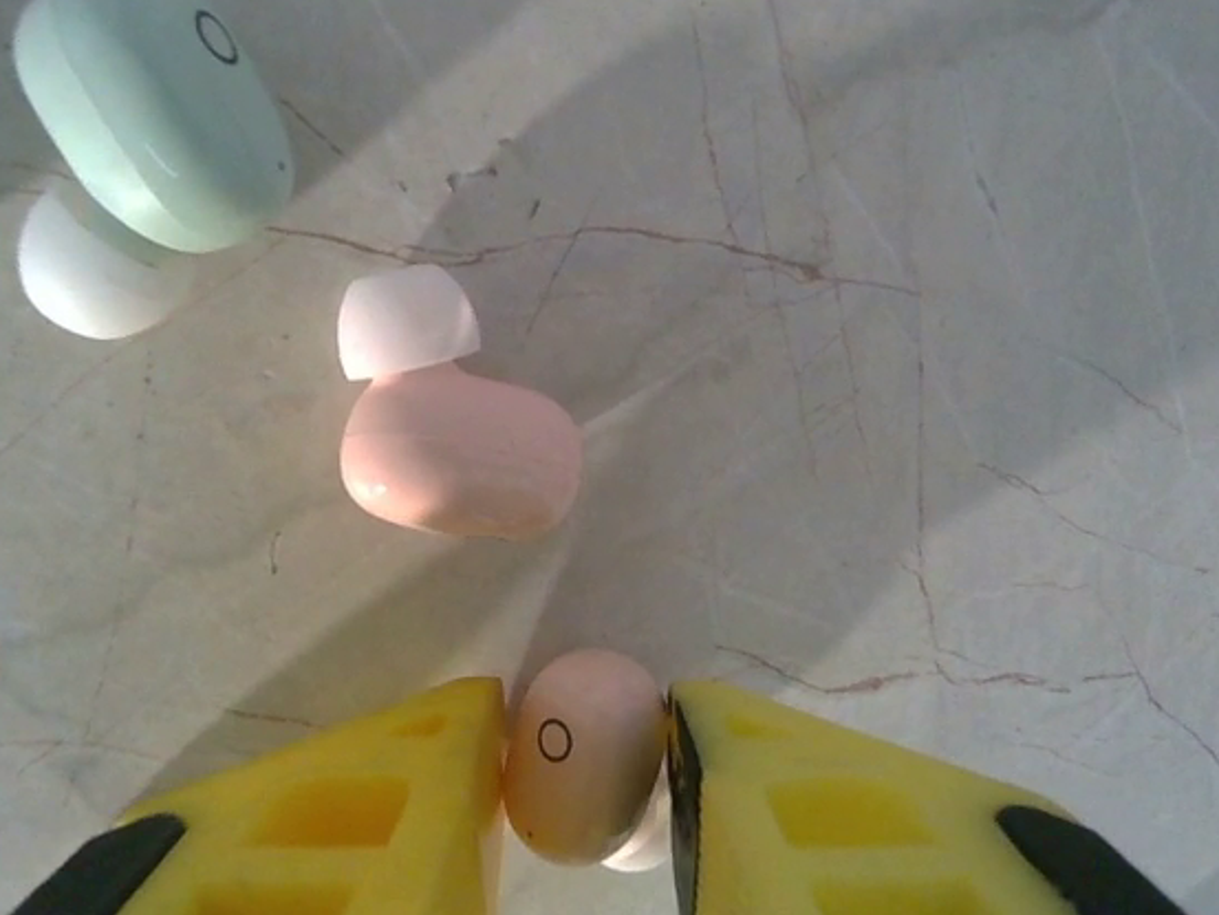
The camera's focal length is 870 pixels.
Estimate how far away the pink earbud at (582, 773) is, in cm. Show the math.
True size ≈ 2.1 cm
Opposite edges: (566, 864), (605, 651)
Apparent size = sqrt((605 - 566)^2 + (864 - 651)^2) = 217 px
Distance = focal length * true size / apparent size = 870 * 2.1 / 217 = 8.4 cm
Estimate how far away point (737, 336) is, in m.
0.092
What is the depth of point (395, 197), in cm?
7.9
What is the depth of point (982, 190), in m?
0.097
